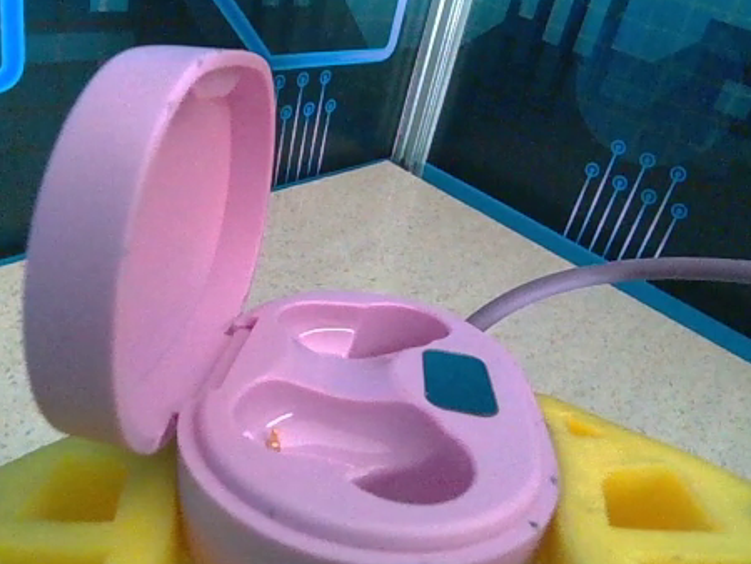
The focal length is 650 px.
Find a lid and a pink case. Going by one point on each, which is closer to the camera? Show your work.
Lid: pixel (129, 232), depth ≈ 4.7 cm
Pink case: pixel (366, 453), depth ≈ 7.0 cm
Compare the depths: 4.7 < 7.0
Answer: lid
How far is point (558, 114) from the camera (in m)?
0.81
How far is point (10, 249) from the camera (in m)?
0.58
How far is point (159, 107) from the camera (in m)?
0.05
